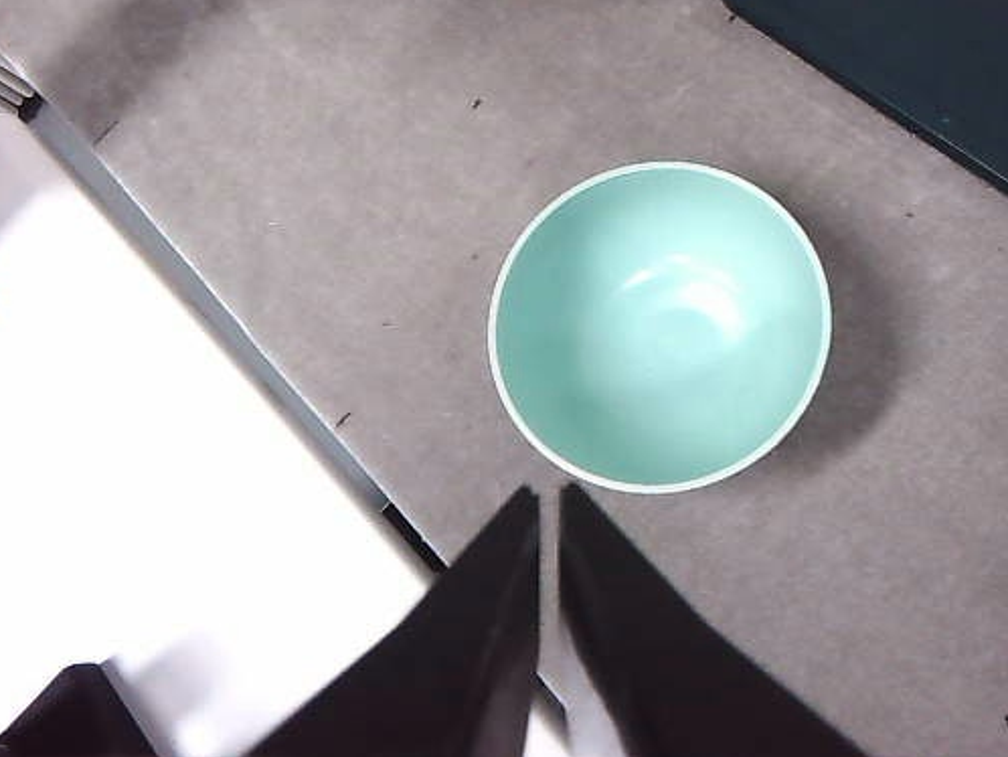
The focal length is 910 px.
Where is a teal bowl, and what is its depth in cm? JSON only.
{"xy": [660, 314], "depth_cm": 37.2}
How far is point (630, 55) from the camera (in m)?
0.415
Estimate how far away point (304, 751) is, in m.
0.068
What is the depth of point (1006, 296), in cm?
33.9
